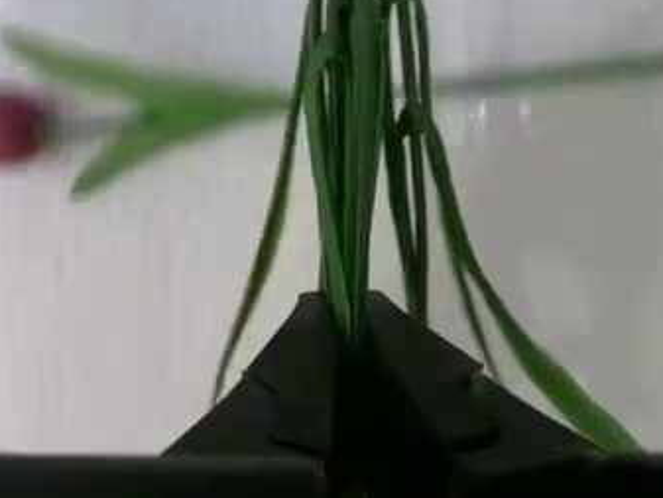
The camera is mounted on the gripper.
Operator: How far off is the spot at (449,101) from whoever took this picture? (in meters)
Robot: It's about 0.208 m away.
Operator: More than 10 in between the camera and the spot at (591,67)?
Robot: No.
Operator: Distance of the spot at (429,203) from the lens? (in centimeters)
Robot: Close to 21.7 cm.
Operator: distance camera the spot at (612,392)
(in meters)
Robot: Its depth is about 0.210 m.
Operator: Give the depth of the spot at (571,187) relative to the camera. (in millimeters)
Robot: Approximately 202 mm.
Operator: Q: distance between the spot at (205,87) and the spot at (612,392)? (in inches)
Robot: That's roughly 6.9 in.
